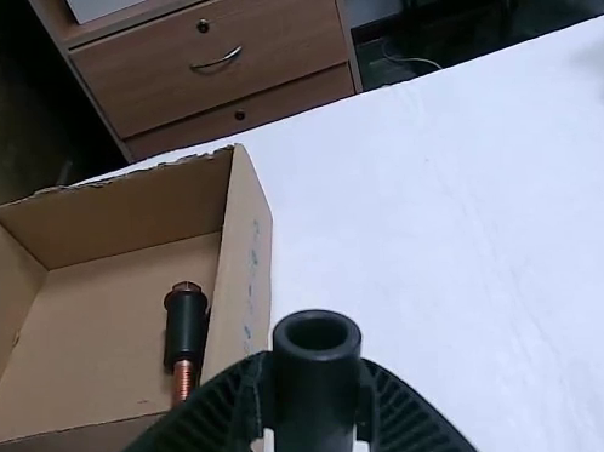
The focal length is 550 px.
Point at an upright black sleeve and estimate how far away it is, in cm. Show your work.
Pixel: (318, 393)
Opposite edges: (264, 389), (360, 403)
Span in the image = √((360 − 264)² + (403 − 389)²) = 97 px
Real span ≈ 2.2 cm
Depth = focal length × real span / span in the image = 550 × 2.2 / 97 = 12.5 cm
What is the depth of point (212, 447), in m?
0.096
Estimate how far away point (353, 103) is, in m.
0.345
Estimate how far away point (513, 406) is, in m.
0.197
